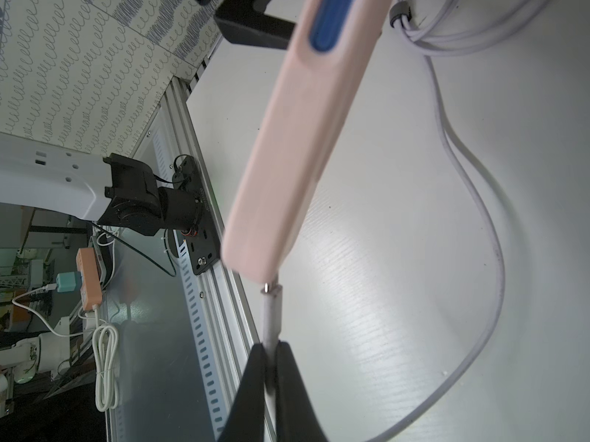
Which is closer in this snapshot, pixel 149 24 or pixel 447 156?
pixel 447 156

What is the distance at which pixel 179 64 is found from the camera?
1.695 feet

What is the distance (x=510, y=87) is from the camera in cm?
20.0

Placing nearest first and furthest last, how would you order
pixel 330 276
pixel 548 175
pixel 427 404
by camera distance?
pixel 548 175
pixel 427 404
pixel 330 276

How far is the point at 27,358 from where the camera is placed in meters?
0.671

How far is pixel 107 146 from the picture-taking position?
58.7 centimetres

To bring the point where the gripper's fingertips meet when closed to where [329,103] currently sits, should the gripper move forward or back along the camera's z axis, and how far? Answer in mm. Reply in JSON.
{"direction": "back", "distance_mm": 41}

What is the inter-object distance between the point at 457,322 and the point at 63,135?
0.776 m

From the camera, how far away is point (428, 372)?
0.700 ft

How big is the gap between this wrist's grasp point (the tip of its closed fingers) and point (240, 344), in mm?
270

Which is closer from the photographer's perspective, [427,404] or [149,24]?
[427,404]

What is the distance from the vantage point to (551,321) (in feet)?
0.587

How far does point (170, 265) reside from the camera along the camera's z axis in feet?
1.516

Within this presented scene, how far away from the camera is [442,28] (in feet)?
0.748

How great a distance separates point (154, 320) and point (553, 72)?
619 mm

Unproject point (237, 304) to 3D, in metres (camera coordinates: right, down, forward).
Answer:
(-0.084, 0.111, 0.346)

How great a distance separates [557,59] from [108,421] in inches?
37.20

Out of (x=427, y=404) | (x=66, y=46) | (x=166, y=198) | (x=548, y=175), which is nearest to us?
(x=548, y=175)

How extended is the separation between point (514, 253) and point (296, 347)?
8.26 inches

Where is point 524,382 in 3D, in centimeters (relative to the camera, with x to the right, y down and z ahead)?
(15.0, 10.0, 18.4)

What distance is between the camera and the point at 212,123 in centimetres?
42.1

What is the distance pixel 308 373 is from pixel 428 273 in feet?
0.520

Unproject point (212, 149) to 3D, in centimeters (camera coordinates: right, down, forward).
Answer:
(-14.3, -11.5, 41.4)

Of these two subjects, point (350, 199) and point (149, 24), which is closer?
point (350, 199)

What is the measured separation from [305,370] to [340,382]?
0.041 m

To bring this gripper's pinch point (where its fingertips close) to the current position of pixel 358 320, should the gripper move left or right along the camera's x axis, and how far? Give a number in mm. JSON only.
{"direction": "right", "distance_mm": 69}

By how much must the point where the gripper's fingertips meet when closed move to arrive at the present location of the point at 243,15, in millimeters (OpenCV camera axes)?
(-21, -162, 46)
